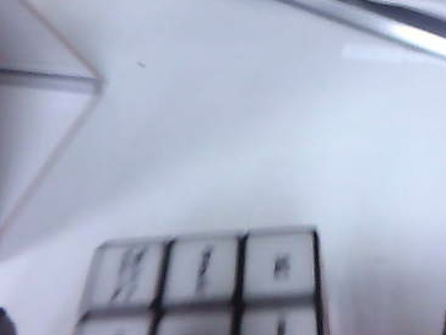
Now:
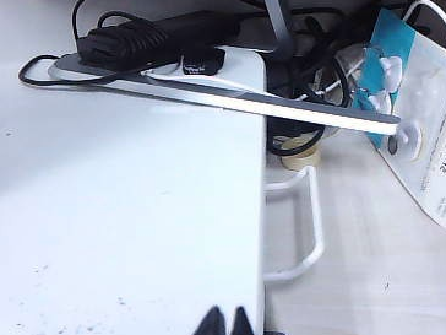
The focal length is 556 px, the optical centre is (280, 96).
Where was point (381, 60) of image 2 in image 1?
out of view
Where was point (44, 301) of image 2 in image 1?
out of view
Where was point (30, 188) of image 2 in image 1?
[166, 190]
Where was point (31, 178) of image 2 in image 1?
[168, 168]
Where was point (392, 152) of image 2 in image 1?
out of view
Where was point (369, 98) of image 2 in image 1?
out of view
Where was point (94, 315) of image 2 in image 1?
out of view
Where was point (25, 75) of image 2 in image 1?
out of view
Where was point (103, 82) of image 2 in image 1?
out of view
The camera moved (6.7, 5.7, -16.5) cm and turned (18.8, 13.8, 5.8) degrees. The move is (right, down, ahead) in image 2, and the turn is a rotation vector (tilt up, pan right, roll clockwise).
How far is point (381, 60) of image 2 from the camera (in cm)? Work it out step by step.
Match in image 1: out of view, so can't triangulate
Depth ≈ 46.3 cm
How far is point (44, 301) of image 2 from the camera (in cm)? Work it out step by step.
Match in image 1: out of view, so can't triangulate
Depth ≈ 26.5 cm
